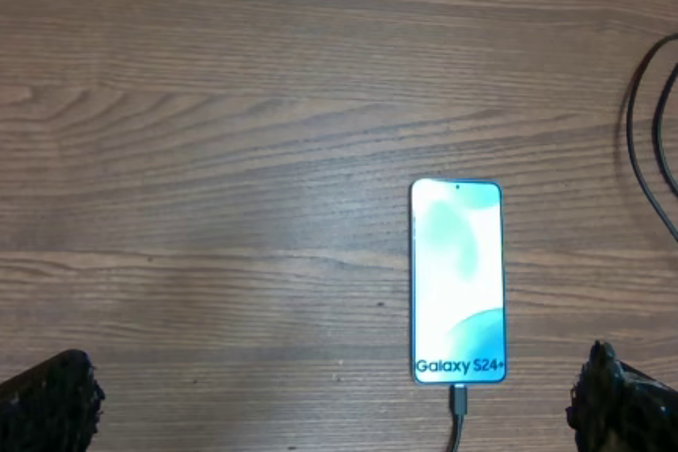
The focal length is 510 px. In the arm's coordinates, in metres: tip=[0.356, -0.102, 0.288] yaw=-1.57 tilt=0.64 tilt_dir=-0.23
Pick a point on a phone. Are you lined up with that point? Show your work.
Phone: pixel (456, 218)
Spot straight below the gripper: (275, 309)
Gap right in the image ≈ 0.141 m
Gap up in the image ≈ 0.073 m
Image right, in the arm's axes = (cos(yaw), sin(yaw)) = (cos(-1.57), sin(-1.57)) = (0.001, -1.000)
Image up, in the arm's axes = (-sin(yaw), cos(yaw)) = (1.000, 0.001)
Move = gap right × image right + gap up × image up = 0.141 × (0.001, -1.000) + 0.073 × (1.000, 0.001) = (0.073, -0.141) m
Target = tip + move = (0.356, -0.102) + (0.073, -0.141) = (0.429, -0.243) m
Distance to move = √(0.073² + (-0.141)²) = 0.159 m
Lined up (within 0.02 m)? 0.159 ≥ 0.02, so no
